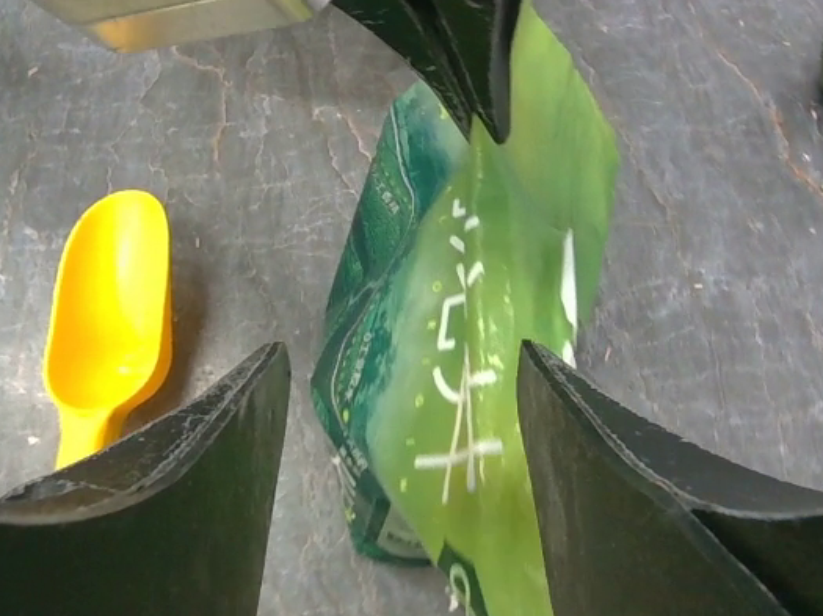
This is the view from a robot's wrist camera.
Taken left-right from the claw, the scoop is located 16 centimeters to the left.
To be level with the scoop, the gripper must still advance 13 centimeters.
